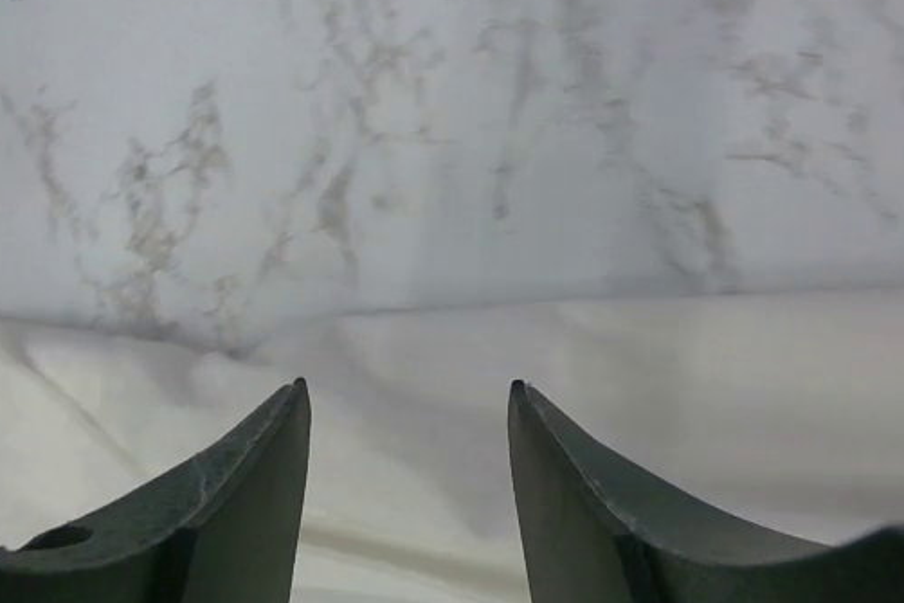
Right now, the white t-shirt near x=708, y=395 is 13cm from the gripper tips.
